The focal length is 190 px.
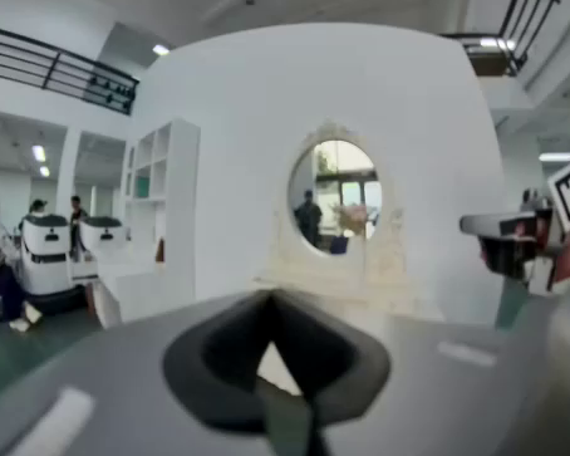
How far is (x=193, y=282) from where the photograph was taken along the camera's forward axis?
1.410m

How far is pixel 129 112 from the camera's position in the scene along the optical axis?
221.8cm

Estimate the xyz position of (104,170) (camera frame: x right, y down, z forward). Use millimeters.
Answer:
(-3514, -1006, 2650)

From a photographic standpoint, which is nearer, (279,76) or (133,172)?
(279,76)

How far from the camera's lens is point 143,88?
6.548ft

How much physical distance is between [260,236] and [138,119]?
8.823 feet

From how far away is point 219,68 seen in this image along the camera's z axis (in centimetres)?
122.7

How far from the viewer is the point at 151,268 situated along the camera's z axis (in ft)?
3.767

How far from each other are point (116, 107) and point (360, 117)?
3.643 meters

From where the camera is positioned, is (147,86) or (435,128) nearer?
(435,128)

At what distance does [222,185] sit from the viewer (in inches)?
48.49

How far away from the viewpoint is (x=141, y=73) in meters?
2.225

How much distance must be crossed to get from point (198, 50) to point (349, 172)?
2104 millimetres

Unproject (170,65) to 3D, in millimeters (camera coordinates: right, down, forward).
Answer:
(-1476, -2064, 1637)

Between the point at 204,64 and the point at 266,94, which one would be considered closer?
the point at 266,94

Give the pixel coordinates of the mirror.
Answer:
[335,196]

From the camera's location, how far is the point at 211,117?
1.273 meters

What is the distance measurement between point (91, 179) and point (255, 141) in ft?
12.666
